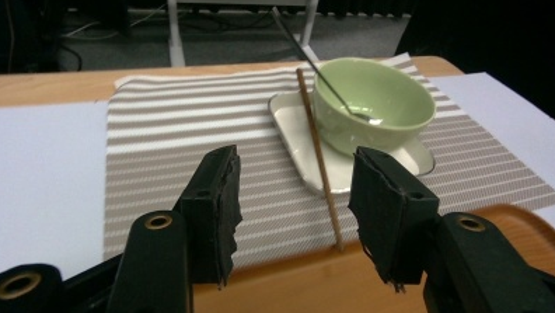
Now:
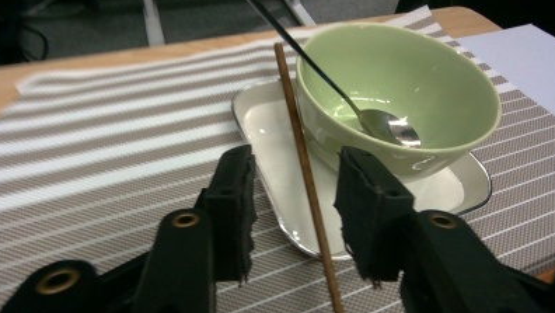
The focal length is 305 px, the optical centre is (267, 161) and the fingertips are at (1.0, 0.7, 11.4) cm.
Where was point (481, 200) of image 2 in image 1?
[427, 170]
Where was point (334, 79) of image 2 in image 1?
[338, 92]
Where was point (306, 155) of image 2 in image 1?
[317, 139]
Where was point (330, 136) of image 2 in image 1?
[337, 125]
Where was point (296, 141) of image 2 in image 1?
[311, 130]
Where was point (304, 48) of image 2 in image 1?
[319, 70]
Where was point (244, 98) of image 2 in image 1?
[277, 101]
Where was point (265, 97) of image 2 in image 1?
[290, 102]
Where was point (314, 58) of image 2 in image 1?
[325, 77]
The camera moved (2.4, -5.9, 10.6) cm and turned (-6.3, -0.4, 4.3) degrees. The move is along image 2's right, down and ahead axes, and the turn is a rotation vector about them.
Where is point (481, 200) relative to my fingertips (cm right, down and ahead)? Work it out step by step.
In image 1: (427, 170)
Lens distortion: small
Without the rotation = (427, 170) rotated by (6.3, 0.4, -4.3) degrees = (429, 124)
Shift in y = 124 − 200 = -76 px
Pixels from centre = 124 − 161 = -37 px
Depth = (focal length × move down − pixels from centre × move ahead) ÷ shift = (305 × (-5.9) − (-37) × 10.6) ÷ (-76) = (-1799.5 − (-392.2)) ÷ (-76) = -1407.3 ÷ (-76) = 18.5 cm
Right of the camera ≈ 13.1 cm
Down from the camera ≈ 2.3 cm
Offset = (right, down, depth) − fingertips = (13.1, 2.3, 18.5) − (1.0, 0.7, 11.4) = (12.1, 1.6, 7.1) cm
Would the fingertips close on that exact spot? no
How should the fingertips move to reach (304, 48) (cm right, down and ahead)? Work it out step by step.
In image 1: (319, 70)
Lens distortion: small
Without the rotation = (319, 70) rotated by (6.3, 0.4, -4.3) degrees = (315, 28)
Shift in y = 28 − 48 = -20 px
Pixels from centre = 28 − 161 = -133 px
Depth = (focal length × move down − pixels from centre × move ahead) ÷ shift = (305 × (-5.9) − (-133) × 10.6) ÷ (-20) = (-1799.5 − (-1409.8)) ÷ (-20) = -389.7 ÷ (-20) = 19.5 cm
Right of the camera = (x − centre x) × depth ÷ focal length = (304 − 267) × 19.5 ÷ 305 = 2.4 cm
Down from the camera = (y − centre y) × depth ÷ focal length = (48 − 161) × 19.5 ÷ 305 = -7.2 cm
Offset = (right, down, depth) − fingertips = (2.4, -7.2, 19.5) − (1.0, 0.7, 11.4) = (1.4, -7.9, 8.1) cm
Would the fingertips close on that exact spot? no
